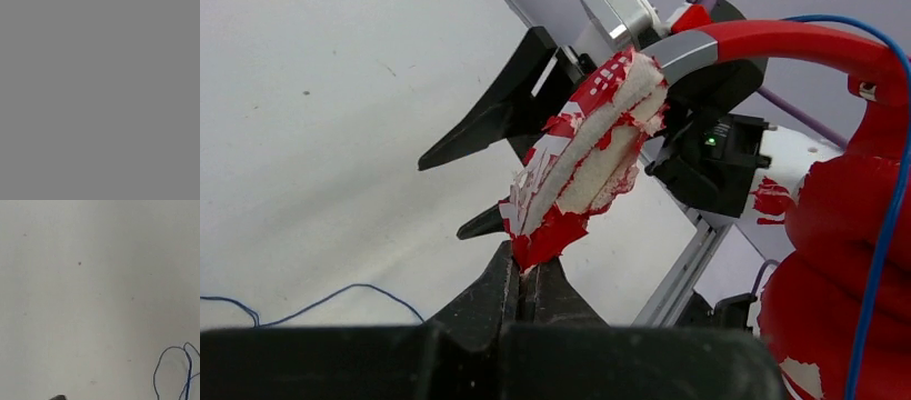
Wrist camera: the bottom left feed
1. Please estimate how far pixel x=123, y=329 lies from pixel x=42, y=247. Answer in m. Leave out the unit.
0.210
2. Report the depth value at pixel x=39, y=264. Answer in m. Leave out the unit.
0.585
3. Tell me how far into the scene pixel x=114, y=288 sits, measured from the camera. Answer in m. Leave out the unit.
0.521
